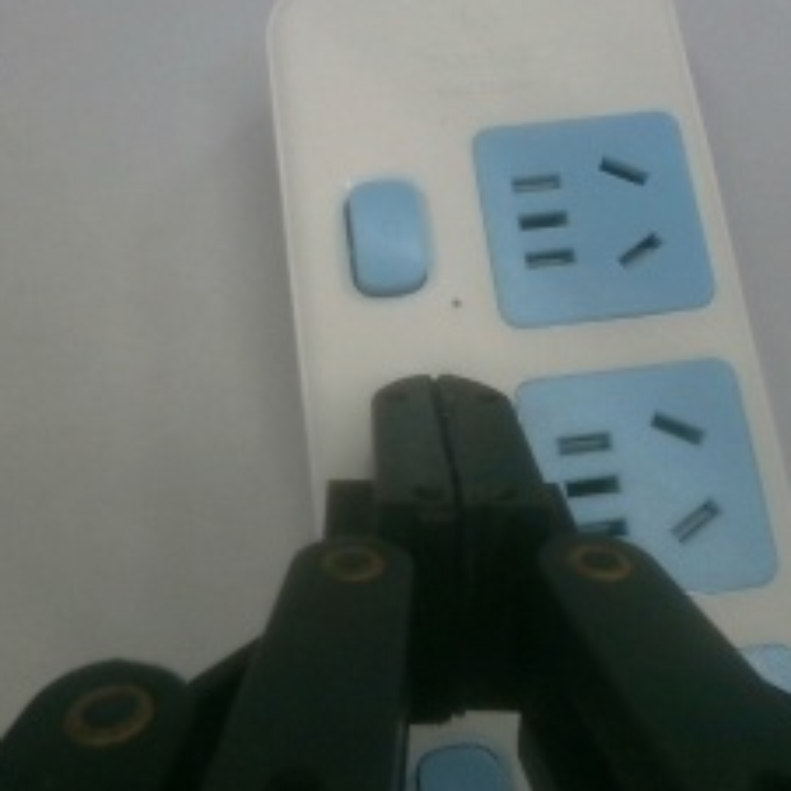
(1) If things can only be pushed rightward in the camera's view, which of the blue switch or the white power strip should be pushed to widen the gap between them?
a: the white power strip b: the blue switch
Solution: a
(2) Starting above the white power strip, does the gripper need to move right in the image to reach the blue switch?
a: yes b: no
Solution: b
